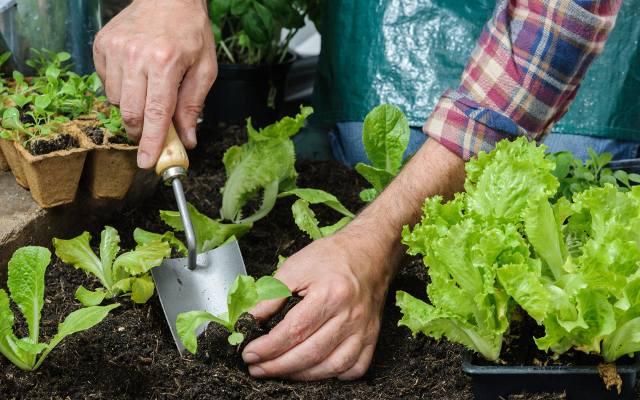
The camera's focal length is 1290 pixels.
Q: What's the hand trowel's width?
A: 0.09m
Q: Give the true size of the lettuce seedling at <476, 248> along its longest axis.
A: 0.19m
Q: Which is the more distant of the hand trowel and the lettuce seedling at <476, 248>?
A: the hand trowel
